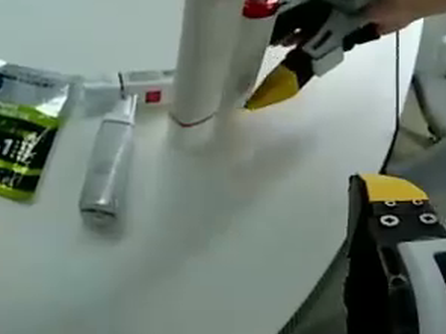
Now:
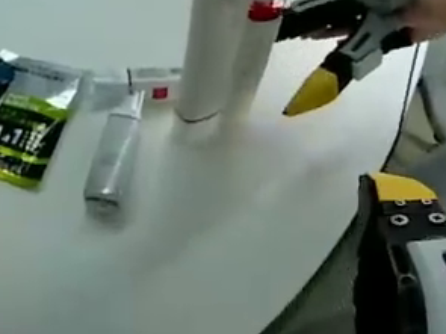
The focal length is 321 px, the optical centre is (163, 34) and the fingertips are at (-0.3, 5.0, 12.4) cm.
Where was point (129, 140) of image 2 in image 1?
[123, 147]
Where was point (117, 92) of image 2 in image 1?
[108, 98]
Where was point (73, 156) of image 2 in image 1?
[66, 165]
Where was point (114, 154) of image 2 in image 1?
[108, 162]
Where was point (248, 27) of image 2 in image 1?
[243, 25]
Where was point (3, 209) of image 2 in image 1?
out of view
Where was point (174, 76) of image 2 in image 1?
[167, 78]
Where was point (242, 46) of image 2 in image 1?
[237, 44]
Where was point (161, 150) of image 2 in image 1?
[156, 156]
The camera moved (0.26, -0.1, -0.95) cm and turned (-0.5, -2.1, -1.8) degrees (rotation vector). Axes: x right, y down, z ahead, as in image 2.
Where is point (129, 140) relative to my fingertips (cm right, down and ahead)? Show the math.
Same point in image 1: (123, 147)
Lens distortion: small
Without the rotation = (123, 147) rotated by (0.5, 2.1, 1.8) degrees = (132, 142)
Parallax in x = 132 − 129 = 3 px, too small to triangulate
Depth by eye ≈ 24.1 cm
Right of the camera ≈ -2.7 cm
Down from the camera ≈ 8.3 cm
From the fingertips = (right, down, depth) − fingertips = (-2.7, 8.3, 24.1) − (-0.3, 5.0, 12.4) = (-2.4, 3.3, 11.7) cm
Would closing now pinch that exact spot? no
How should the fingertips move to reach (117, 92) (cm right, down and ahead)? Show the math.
Same point in image 1: (108, 98)
Lens distortion: small
Without the rotation = (108, 98) rotated by (0.5, 2.1, 1.8) degrees = (118, 93)
Parallax in x = 118 − 117 = 1 px, too small to triangulate
Depth by eye ≈ 30.8 cm
Right of the camera ≈ -4.5 cm
Down from the camera ≈ 5.8 cm
From the fingertips = (right, down, depth) − fingertips = (-4.5, 5.8, 30.8) − (-0.3, 5.0, 12.4) = (-4.2, 0.8, 18.4) cm
Would closing now pinch that exact spot? no
